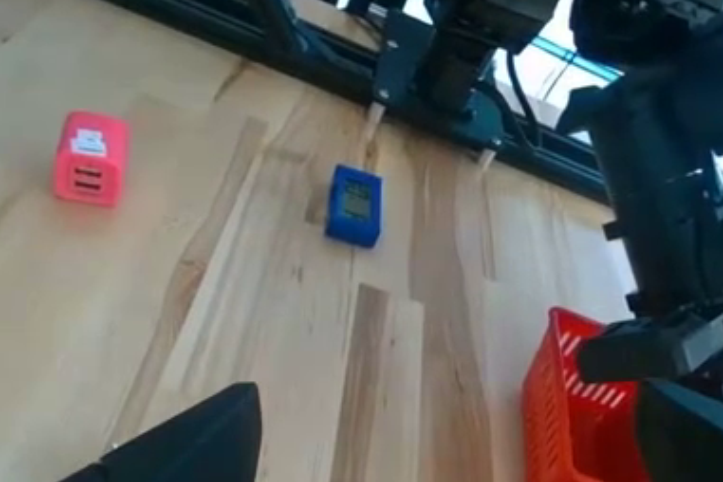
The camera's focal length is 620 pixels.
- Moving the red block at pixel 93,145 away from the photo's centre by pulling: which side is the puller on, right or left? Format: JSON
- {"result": "left"}
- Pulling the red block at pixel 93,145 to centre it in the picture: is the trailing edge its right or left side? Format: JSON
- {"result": "left"}
